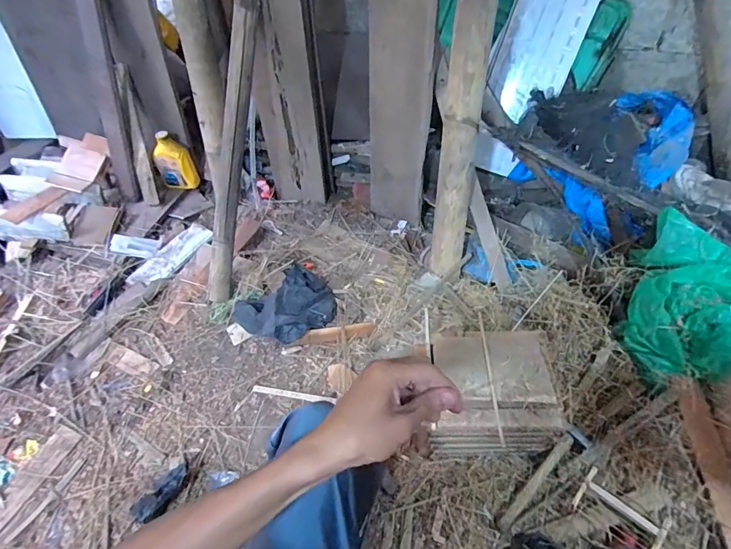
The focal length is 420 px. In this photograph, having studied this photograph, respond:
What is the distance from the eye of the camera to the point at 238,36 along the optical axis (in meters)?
1.062

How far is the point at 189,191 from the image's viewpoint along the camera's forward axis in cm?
147.6

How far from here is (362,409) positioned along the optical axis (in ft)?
1.079

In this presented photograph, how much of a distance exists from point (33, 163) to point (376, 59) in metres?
1.276

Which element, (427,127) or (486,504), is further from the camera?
(427,127)

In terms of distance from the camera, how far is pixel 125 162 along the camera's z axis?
4.627 feet

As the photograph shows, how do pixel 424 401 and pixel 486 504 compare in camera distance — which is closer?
pixel 424 401

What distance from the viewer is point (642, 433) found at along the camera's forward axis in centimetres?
84.5

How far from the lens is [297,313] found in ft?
3.536

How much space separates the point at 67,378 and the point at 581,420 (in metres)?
1.200

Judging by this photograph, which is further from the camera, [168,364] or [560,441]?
[168,364]

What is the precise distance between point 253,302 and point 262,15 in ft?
2.454

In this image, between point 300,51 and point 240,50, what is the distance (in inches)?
6.81

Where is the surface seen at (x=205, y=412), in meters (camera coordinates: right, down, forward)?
(-0.369, 0.318, 0.989)

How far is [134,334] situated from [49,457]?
0.321 meters

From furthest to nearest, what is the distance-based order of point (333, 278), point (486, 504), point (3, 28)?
point (3, 28) → point (333, 278) → point (486, 504)

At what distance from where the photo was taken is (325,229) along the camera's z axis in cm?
134.1

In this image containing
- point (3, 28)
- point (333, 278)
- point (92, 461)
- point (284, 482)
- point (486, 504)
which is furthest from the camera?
point (3, 28)

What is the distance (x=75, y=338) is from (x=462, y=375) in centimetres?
99.5

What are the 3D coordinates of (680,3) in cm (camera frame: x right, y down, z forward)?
(88.5, -76.1, 115.6)

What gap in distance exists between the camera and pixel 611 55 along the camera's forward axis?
1271 mm

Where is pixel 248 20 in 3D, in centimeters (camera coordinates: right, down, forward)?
(-29.1, -63.1, 104.0)

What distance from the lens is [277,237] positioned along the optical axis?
135.9cm
